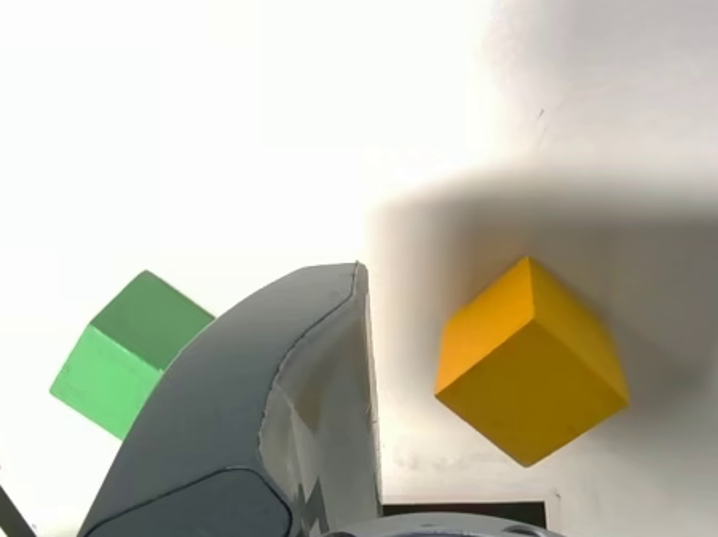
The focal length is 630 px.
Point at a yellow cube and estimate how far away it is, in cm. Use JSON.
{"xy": [528, 365], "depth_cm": 17.6}
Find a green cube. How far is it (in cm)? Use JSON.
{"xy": [114, 367], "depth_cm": 20.5}
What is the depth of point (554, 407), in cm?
18.2
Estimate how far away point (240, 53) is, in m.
0.184
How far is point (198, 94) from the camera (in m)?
0.192
